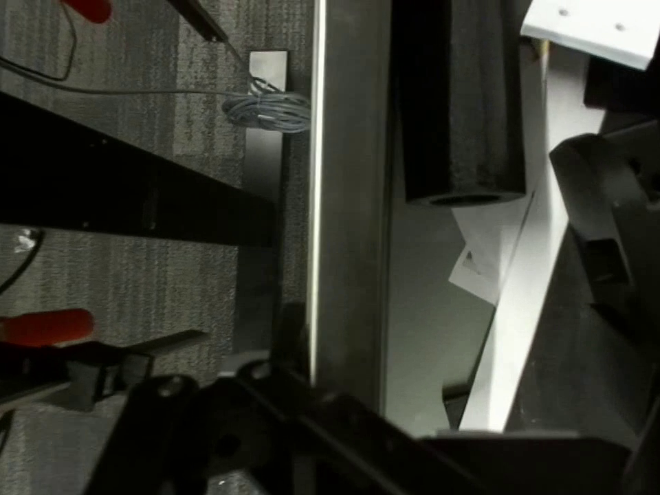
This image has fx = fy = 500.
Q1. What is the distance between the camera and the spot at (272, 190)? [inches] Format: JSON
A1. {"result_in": 34.6}

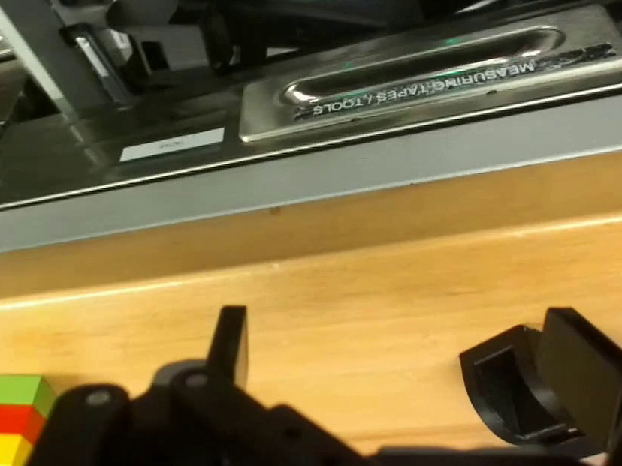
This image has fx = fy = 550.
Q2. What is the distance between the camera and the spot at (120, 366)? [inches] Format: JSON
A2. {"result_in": 12.9}

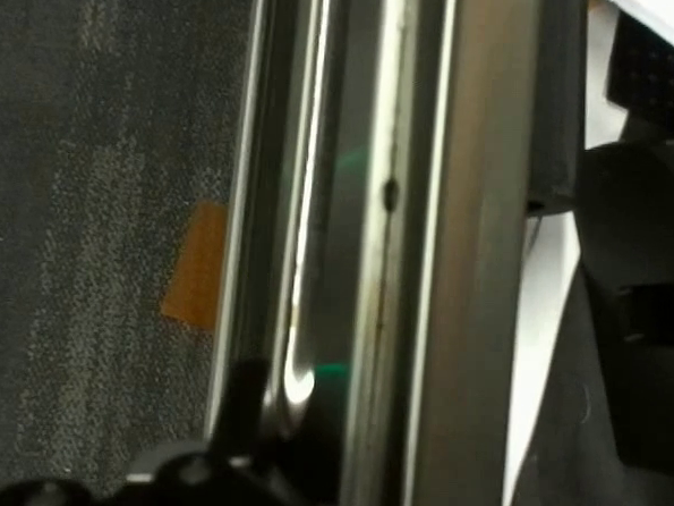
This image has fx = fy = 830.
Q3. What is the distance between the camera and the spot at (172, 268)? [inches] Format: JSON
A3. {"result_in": 35.2}

